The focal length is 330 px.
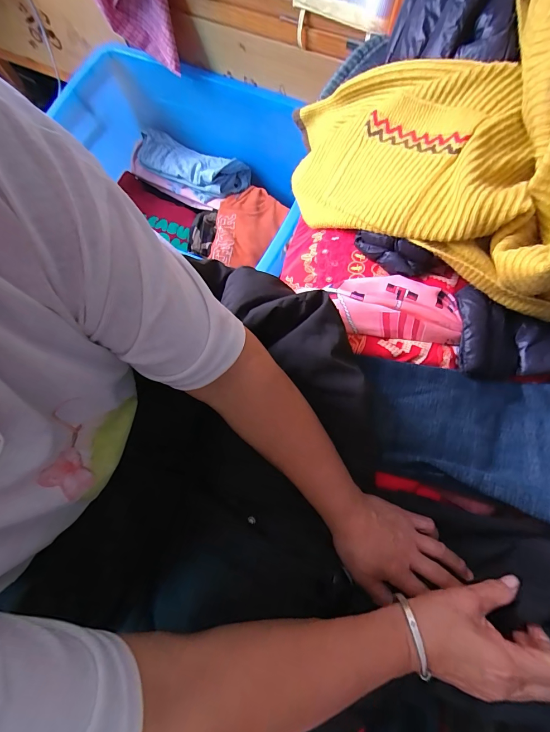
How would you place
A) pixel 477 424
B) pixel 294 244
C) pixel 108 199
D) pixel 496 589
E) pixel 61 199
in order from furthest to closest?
1. pixel 294 244
2. pixel 477 424
3. pixel 496 589
4. pixel 108 199
5. pixel 61 199

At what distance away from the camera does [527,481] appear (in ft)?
1.258

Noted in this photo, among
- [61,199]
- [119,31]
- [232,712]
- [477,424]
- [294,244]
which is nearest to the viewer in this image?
[61,199]

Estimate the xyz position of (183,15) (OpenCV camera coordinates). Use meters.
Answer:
(-0.176, -0.674, 0.642)

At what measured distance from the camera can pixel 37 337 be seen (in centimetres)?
20.0

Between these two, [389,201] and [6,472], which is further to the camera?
[389,201]

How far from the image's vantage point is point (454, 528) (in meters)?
0.387

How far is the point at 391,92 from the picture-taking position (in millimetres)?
438

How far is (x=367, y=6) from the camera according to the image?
1.719 feet

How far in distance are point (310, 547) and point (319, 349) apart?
22.5 cm

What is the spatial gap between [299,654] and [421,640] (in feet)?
0.347

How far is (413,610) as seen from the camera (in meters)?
0.301

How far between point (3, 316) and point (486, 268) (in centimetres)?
45.5

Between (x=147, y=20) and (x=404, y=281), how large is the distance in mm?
717

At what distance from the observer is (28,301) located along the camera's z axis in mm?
184

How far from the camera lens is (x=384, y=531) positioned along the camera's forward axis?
373mm

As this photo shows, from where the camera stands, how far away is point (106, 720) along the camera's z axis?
207 millimetres

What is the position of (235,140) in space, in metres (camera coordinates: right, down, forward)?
(-0.099, -0.559, 0.828)

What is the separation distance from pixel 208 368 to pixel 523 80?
0.438 m

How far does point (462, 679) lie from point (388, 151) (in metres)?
0.551

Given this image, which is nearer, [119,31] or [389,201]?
[389,201]

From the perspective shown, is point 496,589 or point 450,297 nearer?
point 496,589

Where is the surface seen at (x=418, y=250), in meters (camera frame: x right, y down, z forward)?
(0.185, -0.149, 0.432)
